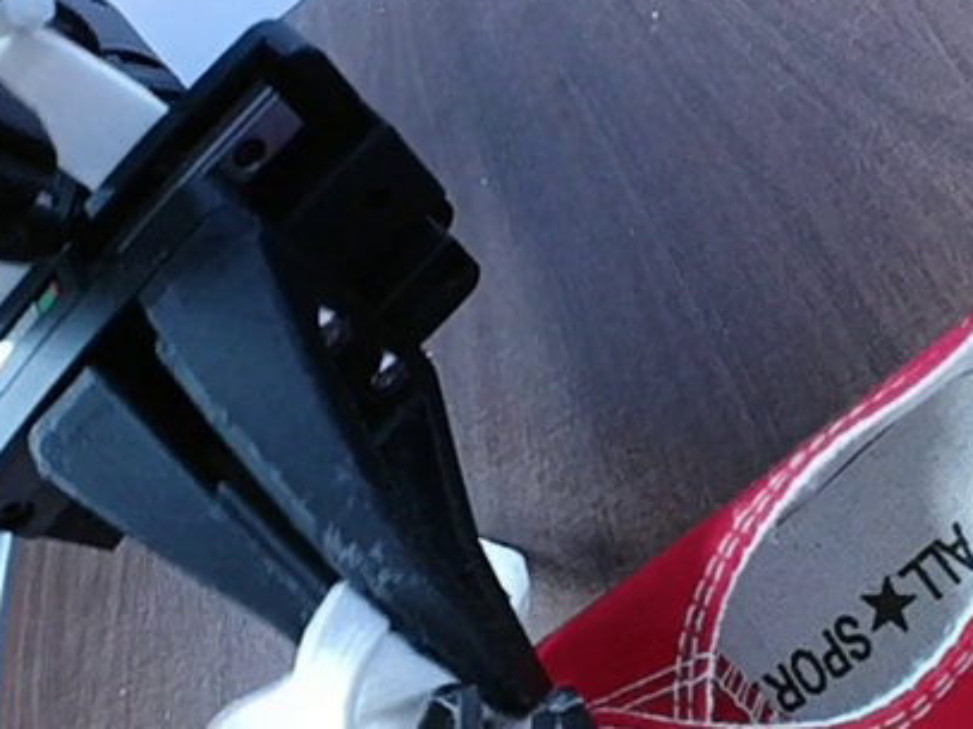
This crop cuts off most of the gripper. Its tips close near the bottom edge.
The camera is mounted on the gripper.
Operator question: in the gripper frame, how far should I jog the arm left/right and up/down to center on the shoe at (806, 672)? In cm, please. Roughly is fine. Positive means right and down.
6, 3

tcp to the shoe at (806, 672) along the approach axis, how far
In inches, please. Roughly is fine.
1

